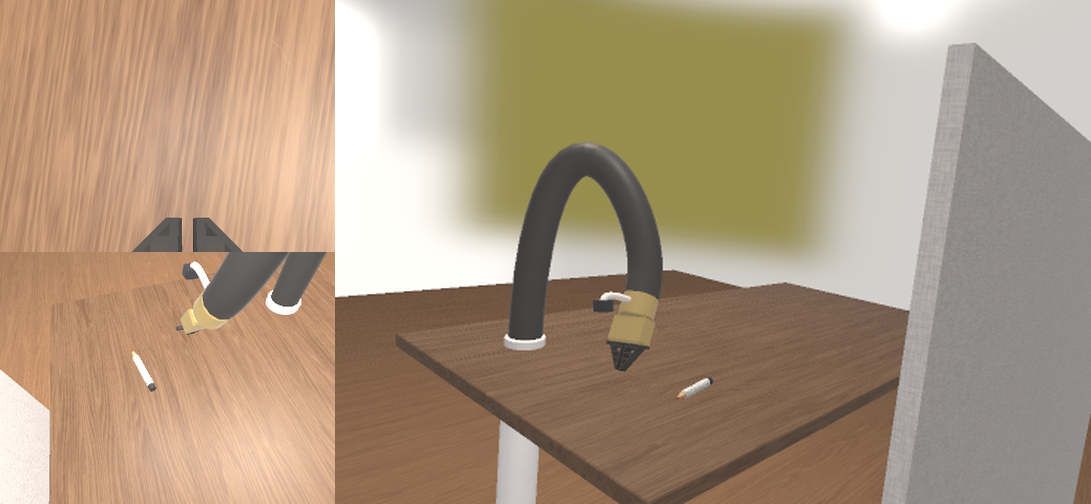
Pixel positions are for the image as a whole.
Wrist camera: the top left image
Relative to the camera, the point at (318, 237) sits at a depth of 13 cm.
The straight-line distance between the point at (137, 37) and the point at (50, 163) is 7 cm.
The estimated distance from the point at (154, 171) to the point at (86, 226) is 4 cm.
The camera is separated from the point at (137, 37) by 14 cm.
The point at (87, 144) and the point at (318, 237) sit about 11 cm from each other.
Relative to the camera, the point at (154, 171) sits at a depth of 14 cm.
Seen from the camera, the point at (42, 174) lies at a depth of 15 cm.
